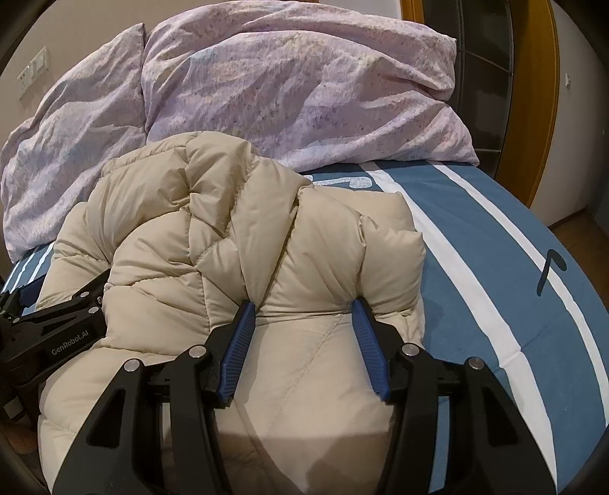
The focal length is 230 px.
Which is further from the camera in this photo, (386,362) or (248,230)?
(248,230)

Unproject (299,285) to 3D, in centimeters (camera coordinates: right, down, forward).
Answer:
(-0.3, 1.9, 11.5)

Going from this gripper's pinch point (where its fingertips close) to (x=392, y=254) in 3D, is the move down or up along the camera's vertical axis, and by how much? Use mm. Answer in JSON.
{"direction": "up", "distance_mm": 33}

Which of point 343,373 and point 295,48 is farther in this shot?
point 295,48

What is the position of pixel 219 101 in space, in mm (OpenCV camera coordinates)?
(-115, -197, 257)

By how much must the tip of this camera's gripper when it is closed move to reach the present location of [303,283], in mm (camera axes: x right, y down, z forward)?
(-1, -19, -14)

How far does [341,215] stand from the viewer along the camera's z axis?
11.4cm

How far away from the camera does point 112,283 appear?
0.104 metres

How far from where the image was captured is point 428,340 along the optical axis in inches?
5.28

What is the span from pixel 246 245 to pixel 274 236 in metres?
0.014

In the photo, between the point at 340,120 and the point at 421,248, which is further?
the point at 340,120

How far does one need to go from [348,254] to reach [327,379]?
58mm

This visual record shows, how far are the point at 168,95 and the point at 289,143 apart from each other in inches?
8.18

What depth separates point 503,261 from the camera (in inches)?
6.85

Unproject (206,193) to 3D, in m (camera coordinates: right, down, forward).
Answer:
(-0.052, -0.029, 0.114)

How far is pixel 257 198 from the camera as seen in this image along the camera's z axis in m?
0.113

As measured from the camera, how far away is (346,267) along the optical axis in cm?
11.2

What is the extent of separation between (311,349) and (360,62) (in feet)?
1.057

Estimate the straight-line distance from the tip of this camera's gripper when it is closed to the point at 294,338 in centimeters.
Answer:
2.2

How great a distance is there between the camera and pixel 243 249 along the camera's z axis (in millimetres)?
111

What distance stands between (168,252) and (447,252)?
0.723 ft

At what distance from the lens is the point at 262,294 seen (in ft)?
0.383

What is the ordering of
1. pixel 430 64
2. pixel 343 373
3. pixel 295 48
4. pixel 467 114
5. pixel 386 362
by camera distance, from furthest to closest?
1. pixel 467 114
2. pixel 430 64
3. pixel 295 48
4. pixel 343 373
5. pixel 386 362

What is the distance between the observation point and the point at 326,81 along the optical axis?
0.249 metres

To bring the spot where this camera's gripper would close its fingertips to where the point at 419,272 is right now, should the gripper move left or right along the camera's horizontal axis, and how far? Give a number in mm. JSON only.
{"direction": "right", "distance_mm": 59}

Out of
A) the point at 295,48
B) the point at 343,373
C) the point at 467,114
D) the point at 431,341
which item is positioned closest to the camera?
the point at 343,373

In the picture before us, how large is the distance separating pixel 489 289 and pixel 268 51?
364 mm
